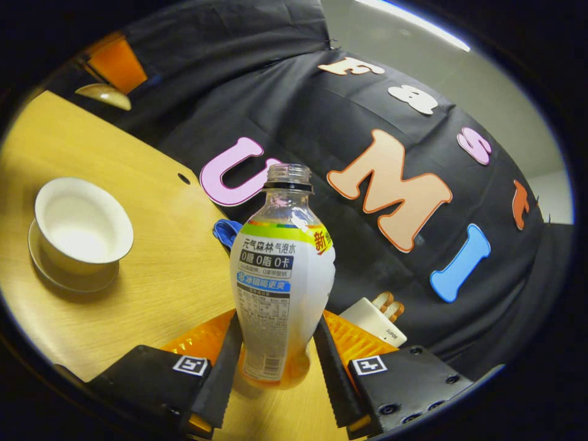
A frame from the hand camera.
Find out if the surface at (268, 121) is farther than 500 mm from the camera
Yes
Are the camera and the surface at (354, 152) separated by more than 900 mm?
No
For the log: distance between the surface at (316, 162) and the surface at (380, 263)? Answer in mm. Leave out the unit.
435
In this image, which is closer: the surface at (380, 263) or the surface at (185, 156)?
surface at (380, 263)
Can you estimate how far the surface at (307, 188) is from the surface at (354, 152)? Answer in mm. Leave out the unit.
613
Which is further into the scene, the surface at (307, 188) or the surface at (378, 358)?
surface at (307, 188)
How far from the camera would you say the surface at (316, 162) is? Answer in mm. Leave out the unit.
653
